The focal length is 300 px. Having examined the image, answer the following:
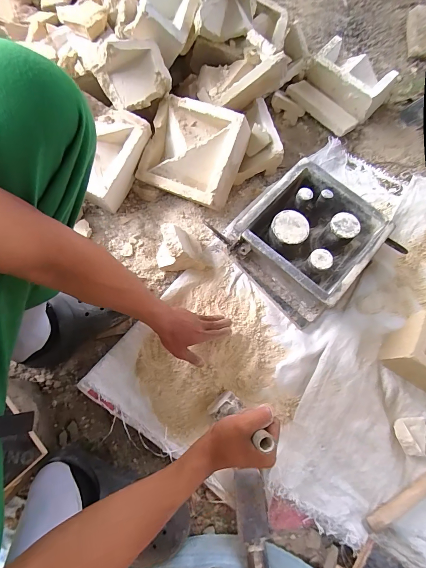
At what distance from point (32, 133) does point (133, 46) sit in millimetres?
471

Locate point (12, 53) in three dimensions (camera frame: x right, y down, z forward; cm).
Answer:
(-16.4, -18.8, 24.5)

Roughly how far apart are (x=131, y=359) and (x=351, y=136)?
31.39 inches

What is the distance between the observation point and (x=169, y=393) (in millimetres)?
597

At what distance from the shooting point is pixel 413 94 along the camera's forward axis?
852 mm

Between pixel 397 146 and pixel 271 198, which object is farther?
pixel 397 146

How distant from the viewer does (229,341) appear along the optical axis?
0.61 metres

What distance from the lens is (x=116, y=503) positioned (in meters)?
0.32

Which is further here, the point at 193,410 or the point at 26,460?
the point at 193,410

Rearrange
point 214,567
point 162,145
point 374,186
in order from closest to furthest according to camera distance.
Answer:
point 214,567, point 162,145, point 374,186

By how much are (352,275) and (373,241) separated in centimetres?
9.0

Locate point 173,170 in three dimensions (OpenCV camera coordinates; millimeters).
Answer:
(-89, -255, 678)

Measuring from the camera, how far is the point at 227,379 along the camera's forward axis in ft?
1.94

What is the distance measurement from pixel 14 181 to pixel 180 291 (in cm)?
39.2

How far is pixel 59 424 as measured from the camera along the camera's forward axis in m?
0.58

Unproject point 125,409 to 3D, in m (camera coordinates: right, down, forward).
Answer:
(-0.164, 0.236, 0.565)

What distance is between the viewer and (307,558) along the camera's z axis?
0.53 m

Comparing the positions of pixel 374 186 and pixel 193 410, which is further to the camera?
pixel 374 186

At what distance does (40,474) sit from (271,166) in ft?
2.48

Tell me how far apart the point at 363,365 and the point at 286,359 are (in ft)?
0.49

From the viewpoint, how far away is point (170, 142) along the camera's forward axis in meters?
0.68

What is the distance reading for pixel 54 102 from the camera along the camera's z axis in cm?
26.0

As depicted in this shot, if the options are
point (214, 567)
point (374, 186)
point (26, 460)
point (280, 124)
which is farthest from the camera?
point (280, 124)
